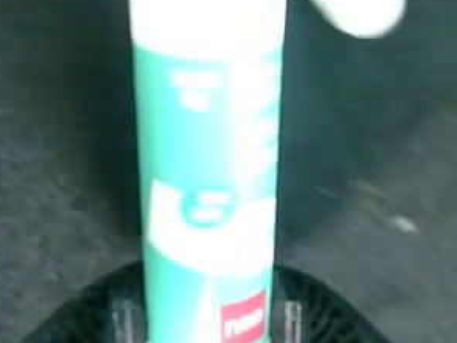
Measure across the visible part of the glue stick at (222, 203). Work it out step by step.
True size ≈ 2.2 cm
Endpoints: (142, 203), (276, 203)
Size in pixels = 276 − 142 = 134 px
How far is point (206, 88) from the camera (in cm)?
10.2
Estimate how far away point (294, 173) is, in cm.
13.5
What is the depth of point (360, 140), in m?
0.133
